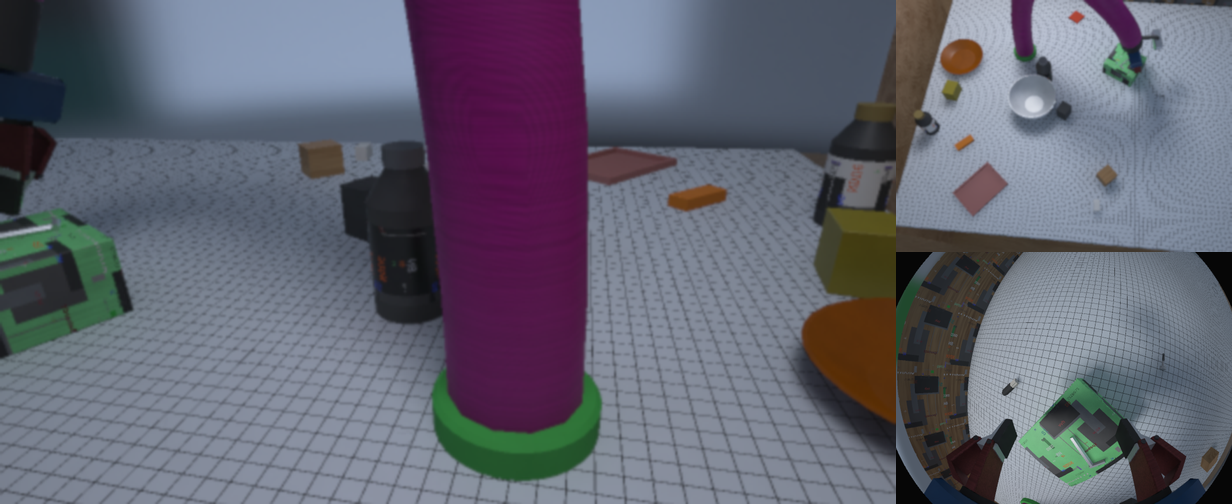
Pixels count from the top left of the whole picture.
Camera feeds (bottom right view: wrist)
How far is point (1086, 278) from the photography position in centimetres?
17.2

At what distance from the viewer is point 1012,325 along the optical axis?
215 mm

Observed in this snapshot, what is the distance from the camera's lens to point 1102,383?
0.167m

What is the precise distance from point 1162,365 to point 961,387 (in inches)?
18.79

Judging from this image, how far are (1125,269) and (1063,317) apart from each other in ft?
0.678

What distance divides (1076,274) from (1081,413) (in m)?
0.276

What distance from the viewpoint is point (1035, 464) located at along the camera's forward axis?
0.197m

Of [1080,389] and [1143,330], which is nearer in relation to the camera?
[1080,389]

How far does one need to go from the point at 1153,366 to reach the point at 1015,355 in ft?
0.830

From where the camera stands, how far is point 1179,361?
12.7 centimetres

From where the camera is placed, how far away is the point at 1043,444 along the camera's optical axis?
0.412 feet

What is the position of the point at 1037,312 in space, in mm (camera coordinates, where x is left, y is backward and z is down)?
(55, -199, -134)

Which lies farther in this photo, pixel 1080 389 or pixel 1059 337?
pixel 1059 337

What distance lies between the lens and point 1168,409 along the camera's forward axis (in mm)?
133

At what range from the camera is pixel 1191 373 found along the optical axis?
0.382ft

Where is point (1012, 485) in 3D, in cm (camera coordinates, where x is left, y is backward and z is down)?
(16.8, -22.4, 35.3)

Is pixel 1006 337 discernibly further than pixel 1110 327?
Yes
